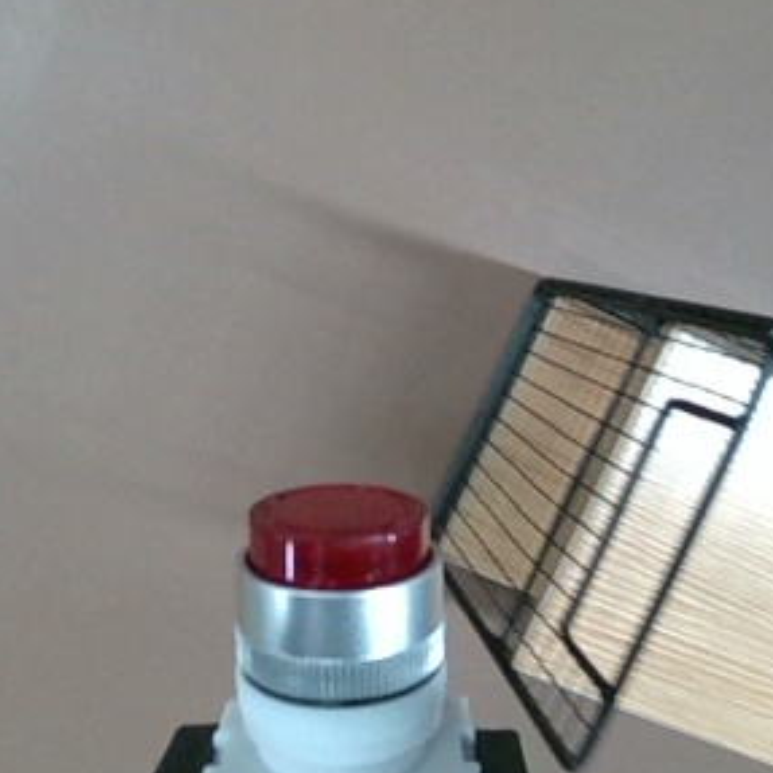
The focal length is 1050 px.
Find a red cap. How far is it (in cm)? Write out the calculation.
Location: (316, 537)
Edges: (251, 537), (429, 537)
Span in pixels = 429 - 251 = 178 px
Real span ≈ 2.2 cm
Distance from the camera = focal length × real span / span in pixels = 1050 × 2.2 / 178 = 13.0 cm
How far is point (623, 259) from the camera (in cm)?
55.5
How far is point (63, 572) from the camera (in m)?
0.540
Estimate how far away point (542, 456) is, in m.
0.463
